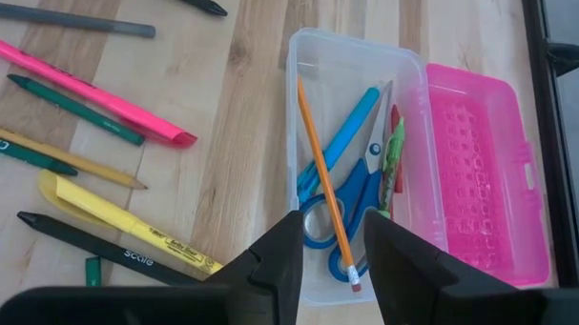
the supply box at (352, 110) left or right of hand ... right
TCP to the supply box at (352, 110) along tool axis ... 7.8 inches
